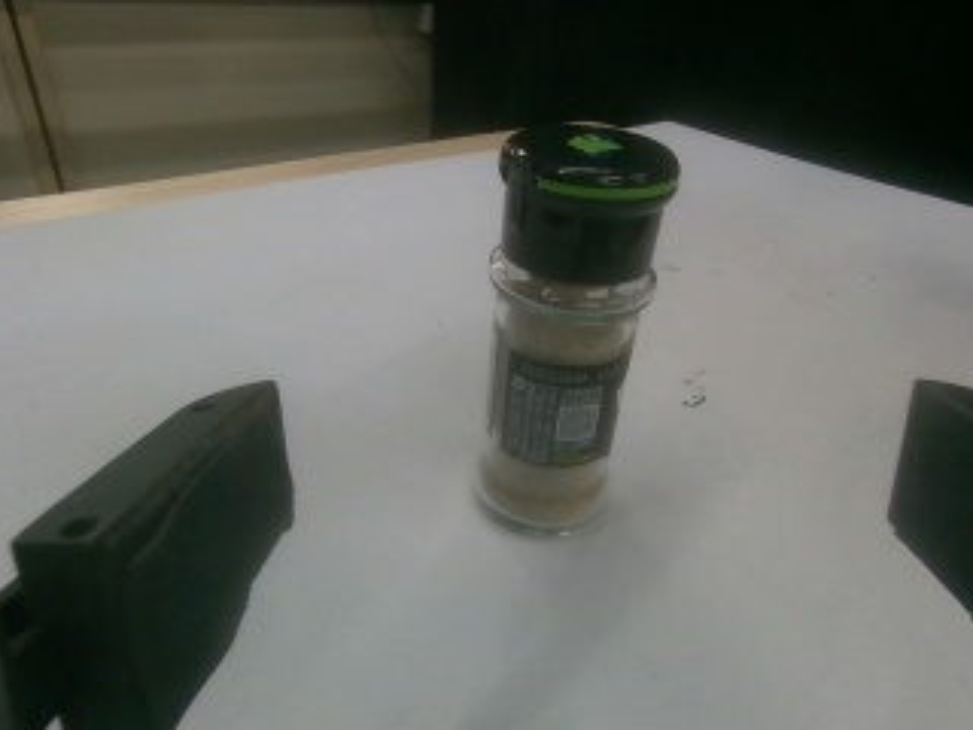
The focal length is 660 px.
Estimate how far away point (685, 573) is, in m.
0.19
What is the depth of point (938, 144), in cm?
77.1
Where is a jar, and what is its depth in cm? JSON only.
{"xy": [570, 326], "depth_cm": 15.5}
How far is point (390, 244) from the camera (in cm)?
36.0
